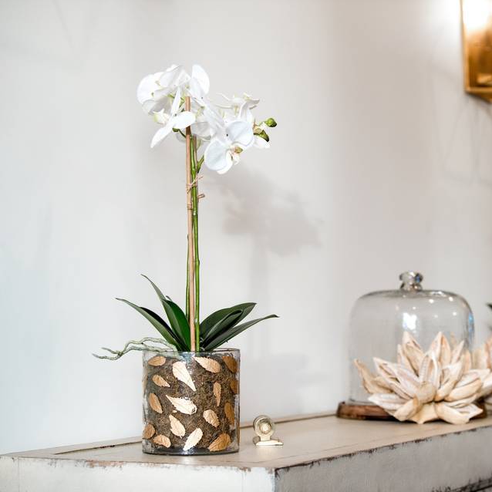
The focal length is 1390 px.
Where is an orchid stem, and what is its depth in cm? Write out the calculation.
Location: (190, 233)
Endpoints: (187, 96), (192, 351)
Span in the image = sqrt((192 - 187)^2 + (351 - 96)^2) = 255 px
True span: about 33.3 cm
Depth = focal length * true span / span in the image = 1390 * 33.3 / 255 = 181.5 cm
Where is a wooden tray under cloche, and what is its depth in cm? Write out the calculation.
Location: (375, 412)
Endpoints: (337, 412), (485, 413)
Span in the image = sqrt((485 - 337)^2 + (413 - 412)^2) = 148 px
True span: about 23.7 cm
Depth = focal length * true span / span in the image = 1390 * 23.7 / 148 = 222.6 cm
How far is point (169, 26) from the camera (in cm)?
207.9
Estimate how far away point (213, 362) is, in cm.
177.9
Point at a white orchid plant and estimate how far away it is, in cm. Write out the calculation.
Location: (217, 155)
Endpoints: (190, 349), (201, 67)
Span in the image = sqrt((201 - 190)^2 + (349 - 67)^2) = 282 px
True span: about 36.9 cm
Depth = focal length * true span / span in the image = 1390 * 36.9 / 282 = 181.9 cm
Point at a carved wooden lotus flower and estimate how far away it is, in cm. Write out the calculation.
Location: (426, 382)
Endpoints: (361, 377), (483, 385)
Span in the image = sqrt((483 - 361)^2 + (385 - 377)^2) = 122 px
True span: about 18.8 cm
Depth = focal length * true span / span in the image = 1390 * 18.8 / 122 = 214.2 cm
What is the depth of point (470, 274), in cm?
292.9
